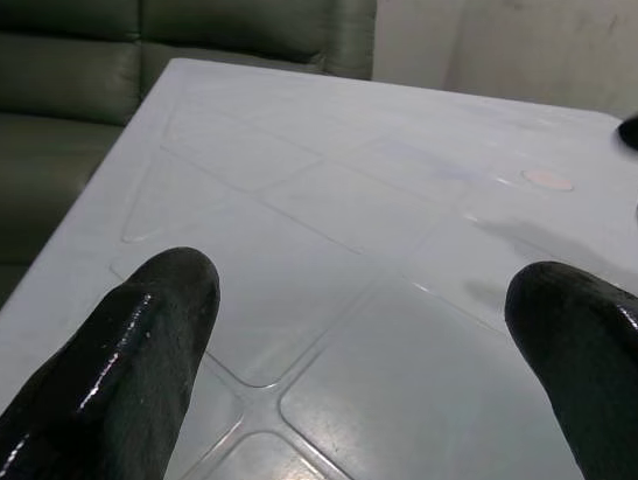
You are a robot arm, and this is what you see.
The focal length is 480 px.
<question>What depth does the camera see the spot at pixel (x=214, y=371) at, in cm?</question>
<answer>Depth: 17.7 cm.</answer>
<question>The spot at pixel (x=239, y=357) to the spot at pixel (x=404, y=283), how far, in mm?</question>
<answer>I get 101 mm.</answer>
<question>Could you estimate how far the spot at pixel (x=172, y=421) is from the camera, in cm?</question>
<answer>Its depth is about 7.8 cm.</answer>
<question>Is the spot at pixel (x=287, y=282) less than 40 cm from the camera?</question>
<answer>yes</answer>
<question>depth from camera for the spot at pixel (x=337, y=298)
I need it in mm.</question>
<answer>It's 229 mm away.</answer>
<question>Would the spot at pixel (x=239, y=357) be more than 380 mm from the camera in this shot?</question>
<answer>no</answer>
